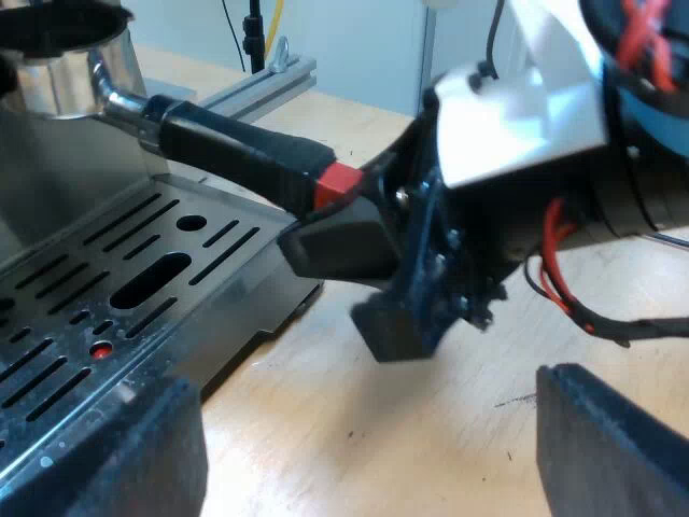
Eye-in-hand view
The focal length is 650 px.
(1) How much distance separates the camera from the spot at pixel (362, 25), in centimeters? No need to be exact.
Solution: 119 cm
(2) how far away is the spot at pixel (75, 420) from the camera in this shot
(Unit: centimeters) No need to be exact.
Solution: 29 cm
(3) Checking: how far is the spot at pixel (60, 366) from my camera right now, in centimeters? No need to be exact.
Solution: 31 cm
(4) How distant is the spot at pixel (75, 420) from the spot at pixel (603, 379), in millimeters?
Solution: 294 mm
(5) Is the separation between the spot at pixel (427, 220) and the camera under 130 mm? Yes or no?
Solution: No
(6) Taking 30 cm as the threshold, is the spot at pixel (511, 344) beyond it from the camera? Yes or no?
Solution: Yes
